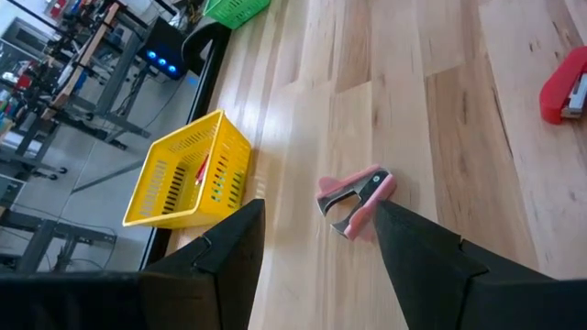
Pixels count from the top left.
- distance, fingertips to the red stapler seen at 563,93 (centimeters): 14.8
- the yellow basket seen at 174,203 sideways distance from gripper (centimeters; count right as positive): -17.0
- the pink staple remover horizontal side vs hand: right
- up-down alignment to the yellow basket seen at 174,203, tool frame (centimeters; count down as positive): 12.0
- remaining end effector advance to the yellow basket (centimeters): 25.4
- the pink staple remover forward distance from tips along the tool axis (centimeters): 9.5
